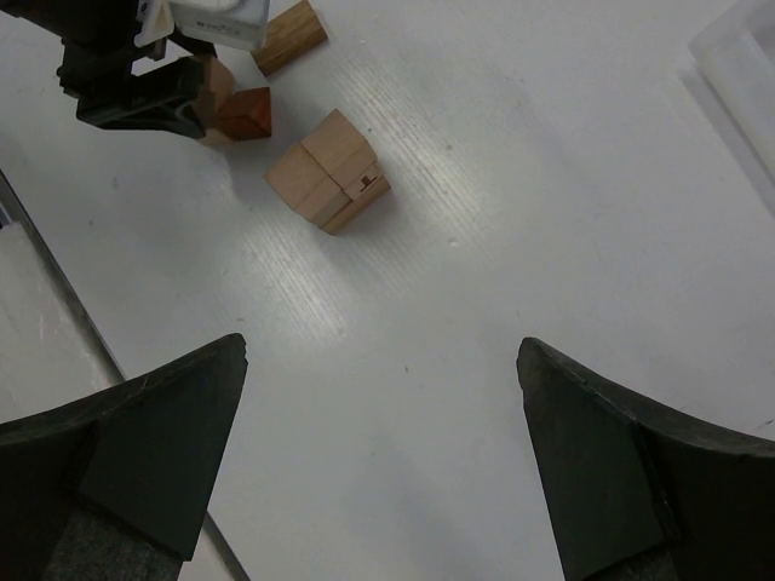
<question>How far does the hand have to reach forward to get level with the block seen at (244, 120)? Roughly is fine.</question>
<answer>Roughly 236 mm ahead of the tips.</answer>
<question>State the lateral offset of the block seen at (244, 120) with respect to the gripper tips. Roughly is fine.</question>
<answer>109 mm left to line up with the block seen at (244, 120).</answer>
